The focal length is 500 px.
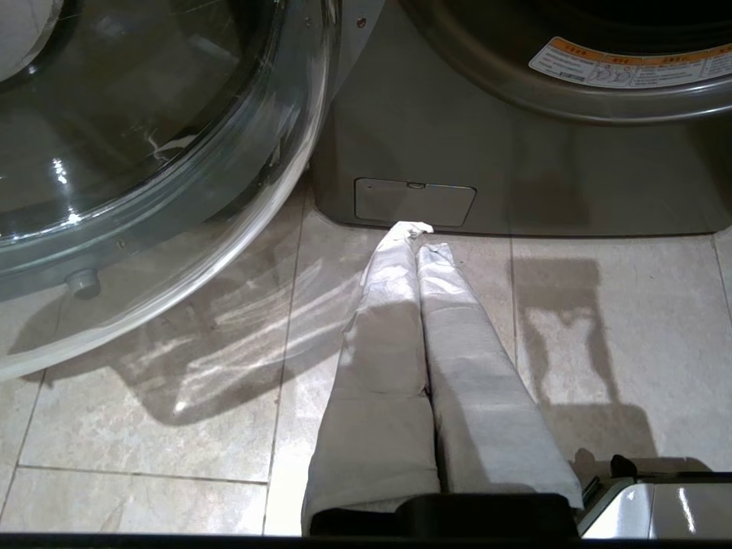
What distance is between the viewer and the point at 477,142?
1.843 ft

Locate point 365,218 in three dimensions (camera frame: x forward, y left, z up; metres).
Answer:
(0.743, 0.002, 0.084)

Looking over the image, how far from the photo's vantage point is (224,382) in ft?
2.242

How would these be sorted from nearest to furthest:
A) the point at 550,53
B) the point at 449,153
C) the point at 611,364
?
the point at 550,53
the point at 449,153
the point at 611,364

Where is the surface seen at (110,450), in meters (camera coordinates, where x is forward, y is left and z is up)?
(0.645, 0.338, -0.233)

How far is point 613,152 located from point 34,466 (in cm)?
82.6

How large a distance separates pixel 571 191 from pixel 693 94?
0.178 metres

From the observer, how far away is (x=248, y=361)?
0.696 metres

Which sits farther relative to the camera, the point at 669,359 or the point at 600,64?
the point at 669,359

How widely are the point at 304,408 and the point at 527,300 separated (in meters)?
0.363

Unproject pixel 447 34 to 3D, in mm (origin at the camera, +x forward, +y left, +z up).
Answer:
(445, -74, 216)

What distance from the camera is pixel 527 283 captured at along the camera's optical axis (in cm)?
74.9

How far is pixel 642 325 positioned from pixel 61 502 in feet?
2.736

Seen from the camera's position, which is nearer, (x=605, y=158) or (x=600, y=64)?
(x=600, y=64)

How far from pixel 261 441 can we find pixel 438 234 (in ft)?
1.307

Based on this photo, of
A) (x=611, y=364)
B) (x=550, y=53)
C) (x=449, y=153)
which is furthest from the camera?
(x=611, y=364)

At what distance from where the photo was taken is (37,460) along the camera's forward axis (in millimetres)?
639

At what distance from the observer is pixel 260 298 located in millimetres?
734

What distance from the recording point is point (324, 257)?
762 millimetres

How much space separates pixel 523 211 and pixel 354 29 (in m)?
0.433

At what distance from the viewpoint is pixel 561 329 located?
72.1 cm

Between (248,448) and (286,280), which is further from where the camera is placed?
(286,280)

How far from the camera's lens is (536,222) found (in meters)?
0.724
